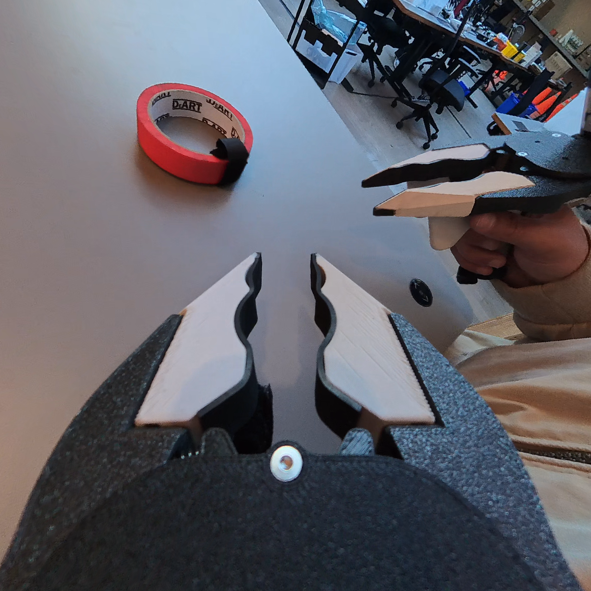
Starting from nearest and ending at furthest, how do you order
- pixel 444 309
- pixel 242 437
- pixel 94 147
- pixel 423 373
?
pixel 423 373, pixel 242 437, pixel 94 147, pixel 444 309

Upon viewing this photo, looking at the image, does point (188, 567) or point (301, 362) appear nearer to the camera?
point (188, 567)

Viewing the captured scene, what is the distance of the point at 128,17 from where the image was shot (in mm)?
285

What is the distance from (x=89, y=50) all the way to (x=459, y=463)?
392mm

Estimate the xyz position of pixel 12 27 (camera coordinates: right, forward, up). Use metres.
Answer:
(-0.238, 0.218, 0.225)

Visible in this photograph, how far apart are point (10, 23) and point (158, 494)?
380mm

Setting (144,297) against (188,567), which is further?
(144,297)

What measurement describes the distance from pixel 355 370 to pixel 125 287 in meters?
0.172

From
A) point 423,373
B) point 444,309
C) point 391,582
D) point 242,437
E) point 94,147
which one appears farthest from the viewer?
point 444,309

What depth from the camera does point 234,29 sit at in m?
0.371

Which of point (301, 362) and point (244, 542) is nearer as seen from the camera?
point (244, 542)

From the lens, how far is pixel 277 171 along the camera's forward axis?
0.296 metres

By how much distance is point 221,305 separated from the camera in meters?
0.097

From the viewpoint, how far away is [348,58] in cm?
249.3

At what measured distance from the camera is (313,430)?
0.674 ft

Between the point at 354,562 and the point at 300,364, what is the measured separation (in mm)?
179

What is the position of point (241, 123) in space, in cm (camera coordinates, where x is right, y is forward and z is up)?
(-5.3, 25.9, 16.6)

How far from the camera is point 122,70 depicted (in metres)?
0.253

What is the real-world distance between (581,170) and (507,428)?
19.1 cm

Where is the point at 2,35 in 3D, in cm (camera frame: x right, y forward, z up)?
(-23.8, 21.1, 21.1)

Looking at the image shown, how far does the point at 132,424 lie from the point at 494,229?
10.12 inches

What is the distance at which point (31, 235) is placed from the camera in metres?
0.170

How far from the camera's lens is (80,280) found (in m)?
0.173
